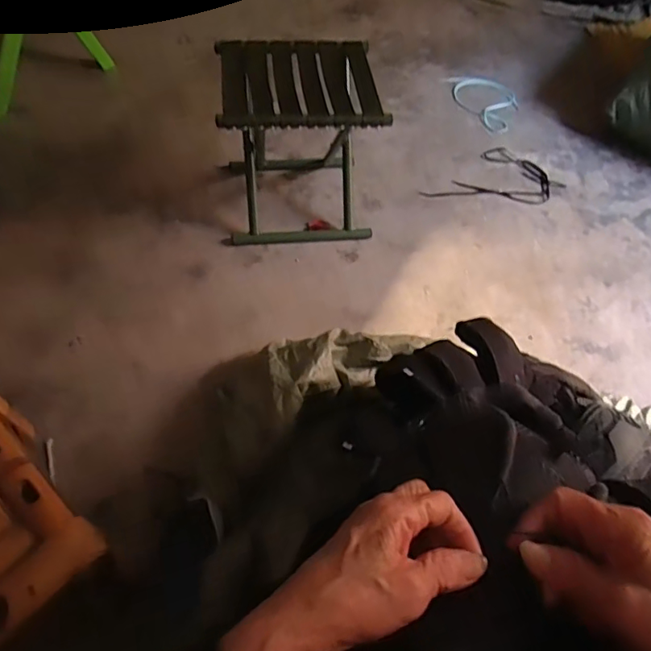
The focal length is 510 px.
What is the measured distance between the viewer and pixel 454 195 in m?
1.235

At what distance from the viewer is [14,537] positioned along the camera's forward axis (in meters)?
0.506

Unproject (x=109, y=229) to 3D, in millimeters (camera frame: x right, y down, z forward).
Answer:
(-454, -203, 1070)

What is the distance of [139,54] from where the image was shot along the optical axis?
59.66 inches

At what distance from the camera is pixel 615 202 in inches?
49.64

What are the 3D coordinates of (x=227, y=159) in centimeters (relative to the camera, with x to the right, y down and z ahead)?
(-23.6, -40.2, 122.7)

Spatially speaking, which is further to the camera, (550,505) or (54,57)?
(54,57)

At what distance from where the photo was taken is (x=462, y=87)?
1.507m

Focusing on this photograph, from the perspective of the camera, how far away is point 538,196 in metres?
1.249

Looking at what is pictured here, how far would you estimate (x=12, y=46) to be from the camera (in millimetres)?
1258

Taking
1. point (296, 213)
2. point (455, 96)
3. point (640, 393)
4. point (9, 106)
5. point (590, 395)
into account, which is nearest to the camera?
point (590, 395)

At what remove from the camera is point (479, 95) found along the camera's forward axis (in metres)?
1.471

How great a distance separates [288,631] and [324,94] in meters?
0.880

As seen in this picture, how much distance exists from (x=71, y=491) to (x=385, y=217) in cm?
82.8

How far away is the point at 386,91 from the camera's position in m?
1.458

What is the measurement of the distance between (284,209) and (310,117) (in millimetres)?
316

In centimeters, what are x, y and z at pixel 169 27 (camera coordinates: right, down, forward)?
(-47.7, -91.0, 155.4)

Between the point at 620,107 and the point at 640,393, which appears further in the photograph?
the point at 620,107

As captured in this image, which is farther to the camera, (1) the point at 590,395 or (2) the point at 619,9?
(2) the point at 619,9

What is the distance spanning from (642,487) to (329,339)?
0.476 m

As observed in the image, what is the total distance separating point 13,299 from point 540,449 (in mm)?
962

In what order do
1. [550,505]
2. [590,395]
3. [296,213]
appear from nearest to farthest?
1. [550,505]
2. [590,395]
3. [296,213]

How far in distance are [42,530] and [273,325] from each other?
53.8cm
